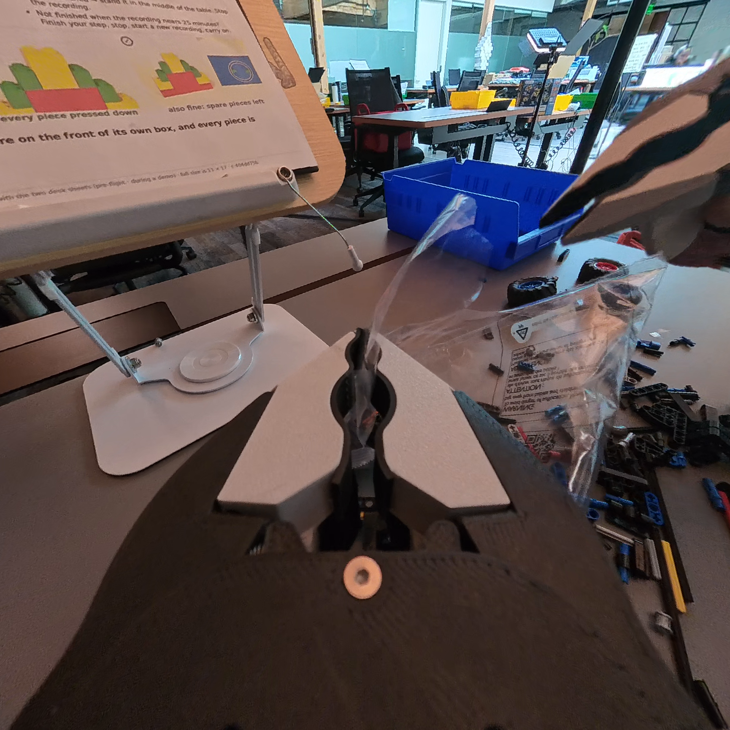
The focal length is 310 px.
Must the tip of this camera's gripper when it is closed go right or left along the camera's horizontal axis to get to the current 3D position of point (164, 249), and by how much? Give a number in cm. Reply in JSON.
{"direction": "left", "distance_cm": 79.6}

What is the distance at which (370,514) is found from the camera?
0.215 m

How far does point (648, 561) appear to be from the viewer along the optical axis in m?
0.190

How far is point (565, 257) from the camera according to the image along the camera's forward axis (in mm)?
511

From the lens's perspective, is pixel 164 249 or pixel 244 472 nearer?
pixel 244 472

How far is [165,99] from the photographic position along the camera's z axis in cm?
20.7

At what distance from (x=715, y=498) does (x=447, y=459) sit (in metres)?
0.275

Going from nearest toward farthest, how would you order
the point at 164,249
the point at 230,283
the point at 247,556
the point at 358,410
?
the point at 247,556 → the point at 358,410 → the point at 230,283 → the point at 164,249

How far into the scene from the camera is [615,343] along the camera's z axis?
232 mm

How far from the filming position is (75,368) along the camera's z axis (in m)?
0.341

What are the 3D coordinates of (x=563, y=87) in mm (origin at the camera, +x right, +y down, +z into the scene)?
(2981, -4169, 4604)

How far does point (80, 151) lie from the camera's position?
7.19 inches

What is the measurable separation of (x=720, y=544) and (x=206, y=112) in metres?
0.453

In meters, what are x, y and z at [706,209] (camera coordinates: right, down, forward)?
(0.194, -0.088, 0.174)

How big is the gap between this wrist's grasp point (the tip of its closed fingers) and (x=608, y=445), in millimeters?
237

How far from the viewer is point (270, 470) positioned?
2.79 inches

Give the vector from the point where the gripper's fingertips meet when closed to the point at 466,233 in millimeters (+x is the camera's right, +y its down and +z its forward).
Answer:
(160, -193, 334)

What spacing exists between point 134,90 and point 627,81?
652.5 centimetres

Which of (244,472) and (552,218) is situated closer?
(244,472)

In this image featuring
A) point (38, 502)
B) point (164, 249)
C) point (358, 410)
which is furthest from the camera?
point (164, 249)

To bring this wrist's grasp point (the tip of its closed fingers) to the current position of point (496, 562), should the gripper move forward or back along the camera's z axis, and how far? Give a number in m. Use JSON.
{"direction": "back", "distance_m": 0.100}

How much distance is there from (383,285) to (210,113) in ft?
0.935

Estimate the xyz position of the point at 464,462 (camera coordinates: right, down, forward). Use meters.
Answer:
(0.024, 0.023, 0.073)

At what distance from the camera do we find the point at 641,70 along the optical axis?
13.413 ft

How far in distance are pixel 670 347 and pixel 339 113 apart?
430.1 cm

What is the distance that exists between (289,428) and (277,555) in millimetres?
34

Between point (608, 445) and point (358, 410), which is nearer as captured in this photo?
point (358, 410)
